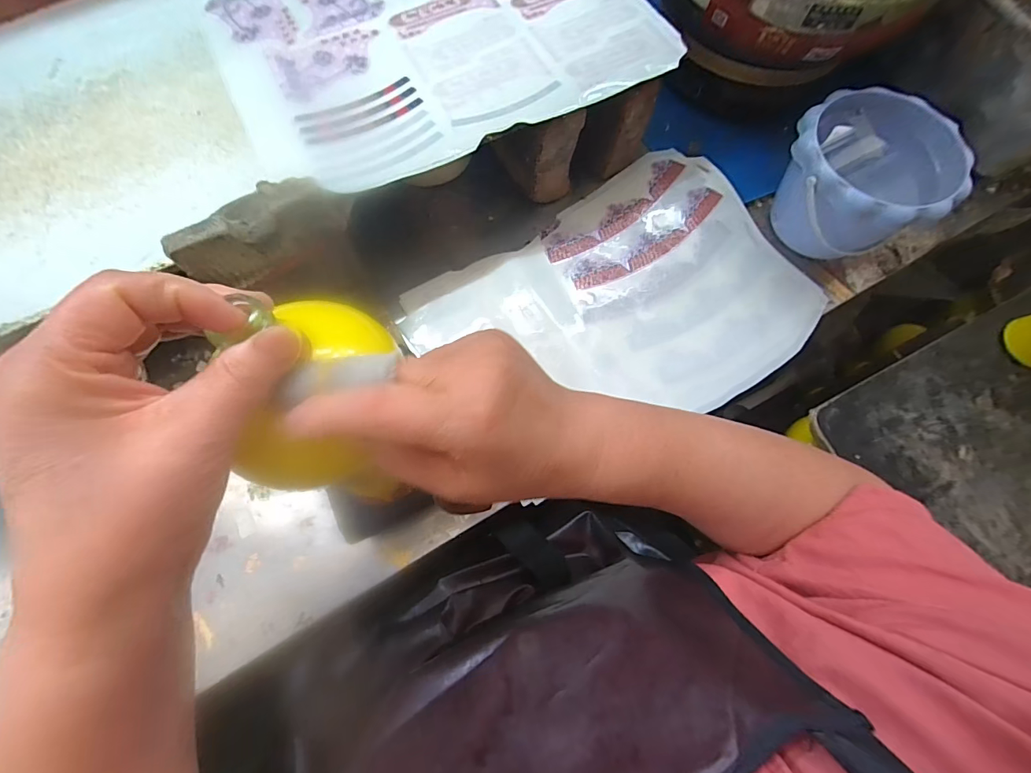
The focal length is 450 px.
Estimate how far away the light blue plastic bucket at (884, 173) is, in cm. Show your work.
Opposite edges: (777, 188), (972, 188)
Real span ≈ 21.5 cm
Span in the image = 972 - 777 = 195 px
Depth = focal length * real span / span in the image = 450 * 21.5 / 195 = 49.6 cm
